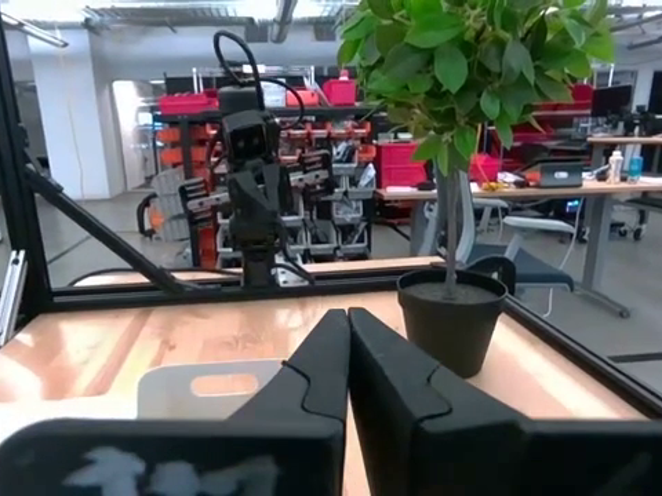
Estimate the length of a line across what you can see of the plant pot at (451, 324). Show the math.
Real size ≈ 10.2 cm
Opposite edges: (399, 298), (491, 332)
Size in the image = √((491 − 399)² + (332 − 298)²) = 98 px
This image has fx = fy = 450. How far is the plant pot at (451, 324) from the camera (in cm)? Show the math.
Distance = focal length × real size ÷ size in the image = 450 × 10.2 ÷ 98 = 46.8 cm
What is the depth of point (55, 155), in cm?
505.7
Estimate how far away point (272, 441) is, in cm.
3.4
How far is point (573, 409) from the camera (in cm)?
43.1
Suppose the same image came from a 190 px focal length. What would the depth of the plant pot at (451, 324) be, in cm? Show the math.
Distance = focal length × real size ÷ size in the image = 190 × 10.2 ÷ 98 = 19.8 cm
